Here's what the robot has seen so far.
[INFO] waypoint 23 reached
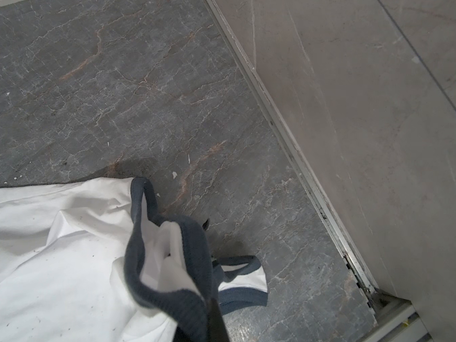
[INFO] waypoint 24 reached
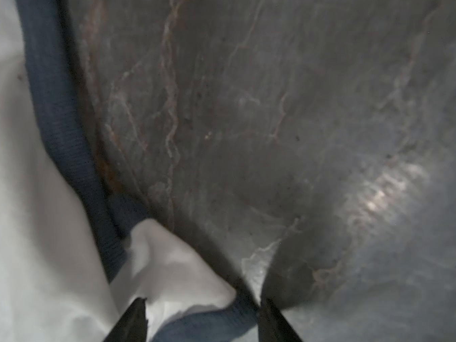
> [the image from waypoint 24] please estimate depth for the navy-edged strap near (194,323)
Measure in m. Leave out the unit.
0.095
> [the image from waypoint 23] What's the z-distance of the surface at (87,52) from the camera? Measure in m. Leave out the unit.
0.370
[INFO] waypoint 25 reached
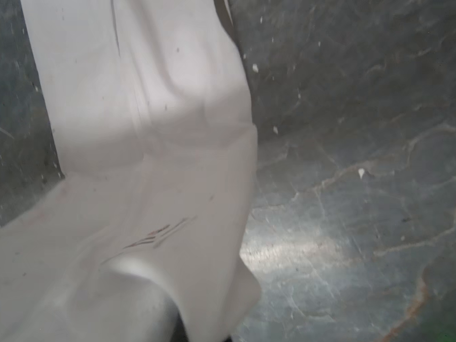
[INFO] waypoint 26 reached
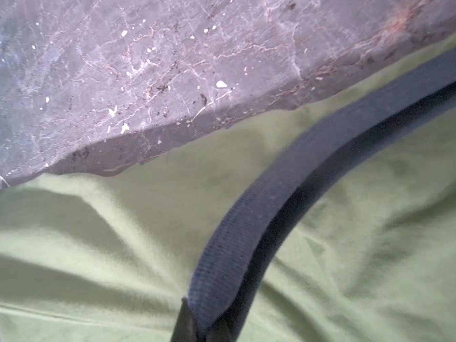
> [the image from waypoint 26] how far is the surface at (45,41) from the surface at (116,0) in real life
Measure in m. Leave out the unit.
0.118
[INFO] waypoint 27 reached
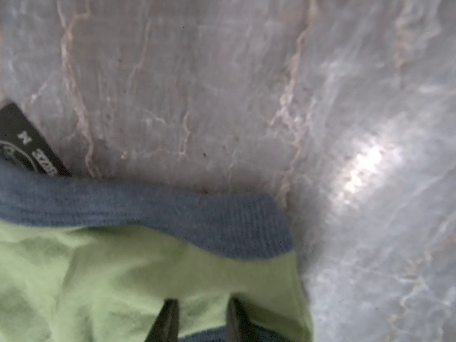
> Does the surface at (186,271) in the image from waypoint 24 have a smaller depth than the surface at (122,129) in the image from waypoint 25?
yes
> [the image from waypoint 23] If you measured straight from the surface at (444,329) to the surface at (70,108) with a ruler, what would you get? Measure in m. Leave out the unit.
0.625
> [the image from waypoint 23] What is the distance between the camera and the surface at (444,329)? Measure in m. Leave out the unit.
0.343
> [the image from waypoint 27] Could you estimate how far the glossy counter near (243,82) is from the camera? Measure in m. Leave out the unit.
0.064
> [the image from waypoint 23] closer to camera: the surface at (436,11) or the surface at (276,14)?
surface at (436,11)
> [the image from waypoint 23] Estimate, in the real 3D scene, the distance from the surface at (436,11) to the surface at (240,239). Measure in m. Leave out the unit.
0.305
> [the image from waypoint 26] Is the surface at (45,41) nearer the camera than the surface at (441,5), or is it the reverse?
surface at (441,5)
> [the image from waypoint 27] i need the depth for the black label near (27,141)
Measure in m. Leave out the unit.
0.079
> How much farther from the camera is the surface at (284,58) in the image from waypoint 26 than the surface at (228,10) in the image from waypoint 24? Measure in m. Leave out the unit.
0.111
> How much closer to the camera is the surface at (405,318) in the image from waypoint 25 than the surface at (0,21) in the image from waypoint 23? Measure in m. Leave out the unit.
0.142
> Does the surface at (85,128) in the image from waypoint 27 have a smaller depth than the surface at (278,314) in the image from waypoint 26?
yes
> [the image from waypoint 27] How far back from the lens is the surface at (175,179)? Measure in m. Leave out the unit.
0.078
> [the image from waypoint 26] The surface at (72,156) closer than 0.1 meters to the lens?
no
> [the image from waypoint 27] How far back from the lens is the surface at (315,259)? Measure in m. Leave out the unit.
0.081
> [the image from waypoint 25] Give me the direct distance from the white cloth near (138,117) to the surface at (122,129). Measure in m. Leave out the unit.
0.025
